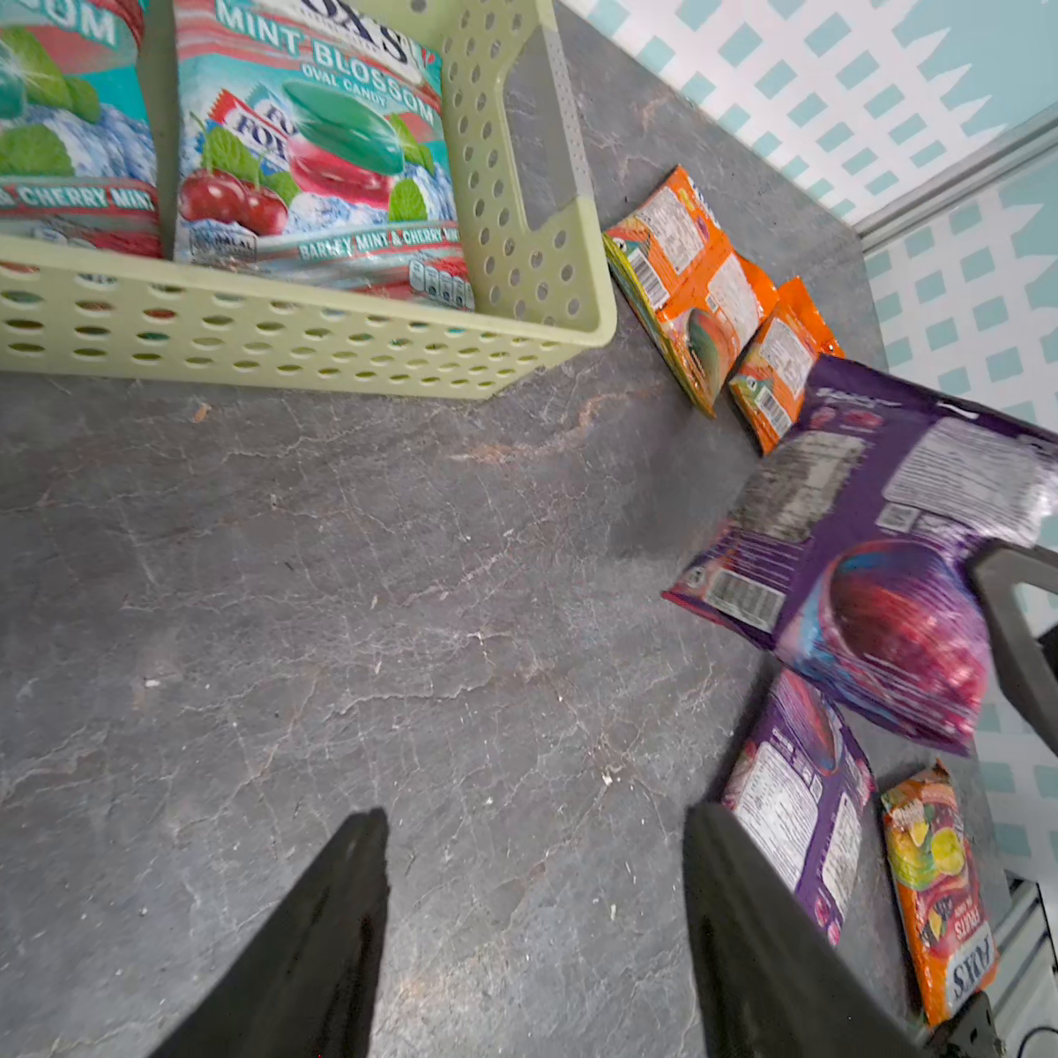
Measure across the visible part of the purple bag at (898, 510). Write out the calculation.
Real size ≈ 13.1 cm
Endpoints: (813, 679), (956, 399)
Size in the image = √((956 − 813)² + (679 − 399)²) = 314 px
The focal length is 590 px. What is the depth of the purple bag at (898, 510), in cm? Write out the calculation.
Distance from the camera = focal length × real size / size in the image = 590 × 13.1 / 314 = 24.6 cm
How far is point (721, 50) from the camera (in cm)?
53.0
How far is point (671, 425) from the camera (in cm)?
40.0
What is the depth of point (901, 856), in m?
0.435
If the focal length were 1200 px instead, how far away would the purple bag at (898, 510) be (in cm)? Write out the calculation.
Distance from the camera = focal length × real size / size in the image = 1200 × 13.1 / 314 = 50.1 cm
